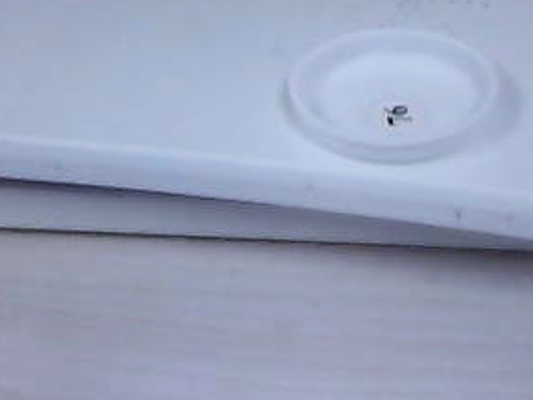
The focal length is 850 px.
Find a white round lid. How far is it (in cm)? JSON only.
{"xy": [395, 94], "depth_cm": 28.6}
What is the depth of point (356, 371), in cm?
27.0
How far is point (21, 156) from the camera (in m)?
0.272
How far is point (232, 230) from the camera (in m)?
0.297
